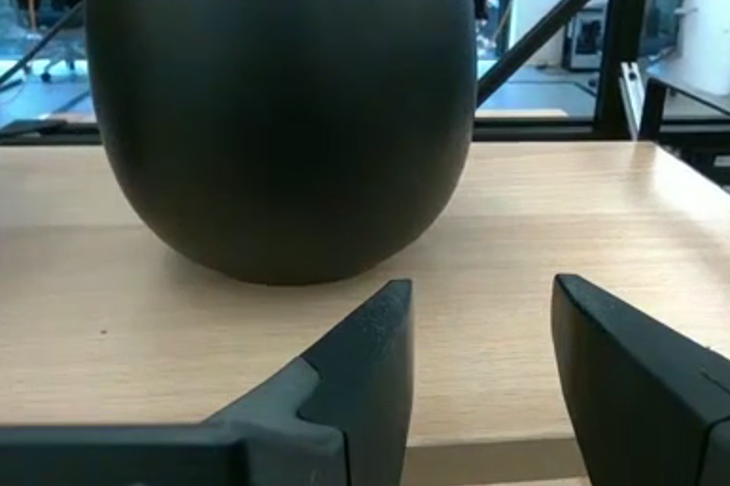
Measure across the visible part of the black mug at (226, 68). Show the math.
Real size ≈ 9.9 cm
Edges: (89, 68), (475, 68)
Size in the image = 475 - 89 = 386 px
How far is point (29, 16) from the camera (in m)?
3.229
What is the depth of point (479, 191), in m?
0.255
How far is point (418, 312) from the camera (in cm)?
16.9
